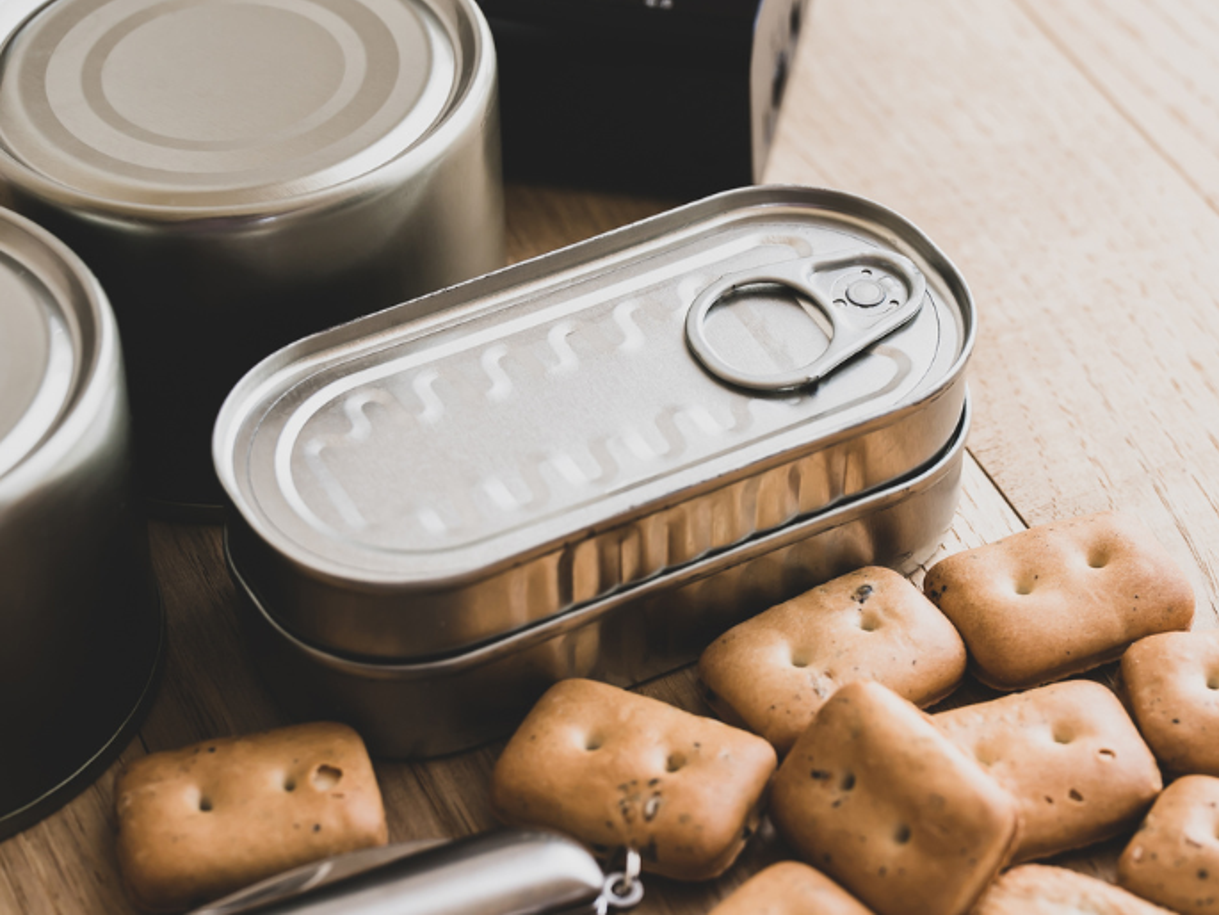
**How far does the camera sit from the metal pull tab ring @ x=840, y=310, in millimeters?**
The camera is 327 millimeters from the metal pull tab ring @ x=840, y=310.

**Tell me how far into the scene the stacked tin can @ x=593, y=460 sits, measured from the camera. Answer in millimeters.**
About 308 millimeters from the camera.

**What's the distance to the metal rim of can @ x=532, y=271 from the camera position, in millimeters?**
Depth: 331 millimeters.

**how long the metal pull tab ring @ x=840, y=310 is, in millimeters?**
About 34 millimeters.

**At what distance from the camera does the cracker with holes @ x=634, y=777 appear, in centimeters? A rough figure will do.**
It's 30 centimeters away.

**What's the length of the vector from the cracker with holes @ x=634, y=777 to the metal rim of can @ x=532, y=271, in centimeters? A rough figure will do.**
Roughly 7 centimeters in a straight line.

